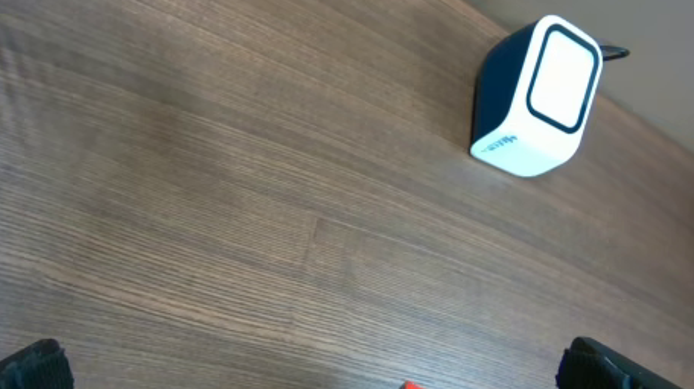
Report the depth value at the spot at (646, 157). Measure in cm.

63.0 centimetres

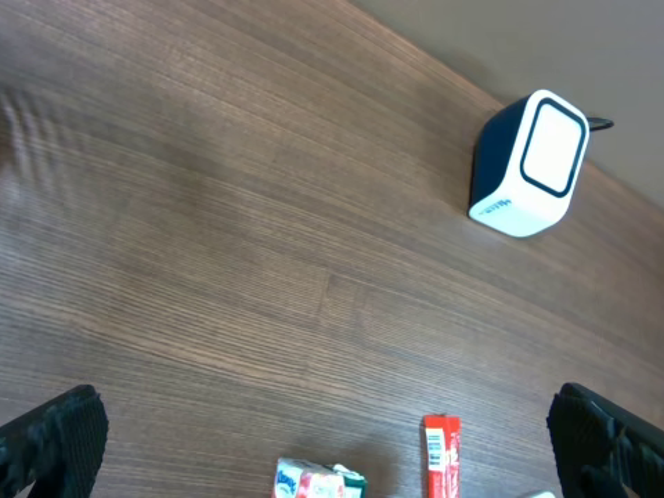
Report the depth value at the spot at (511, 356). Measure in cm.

44.9 centimetres

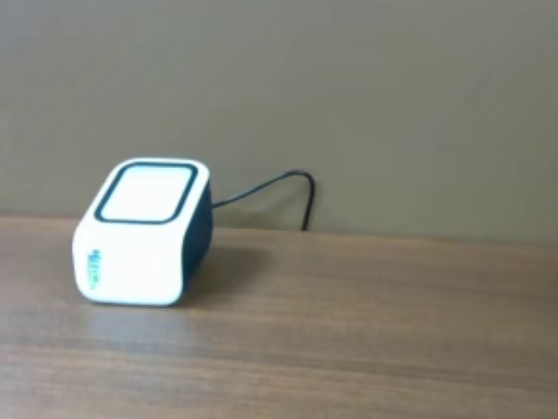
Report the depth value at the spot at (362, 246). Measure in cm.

60.1 centimetres

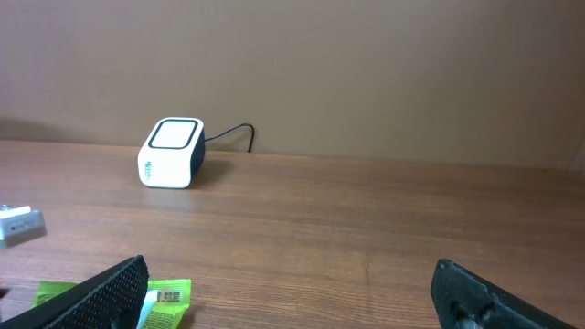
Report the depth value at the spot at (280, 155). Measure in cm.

62.5 centimetres

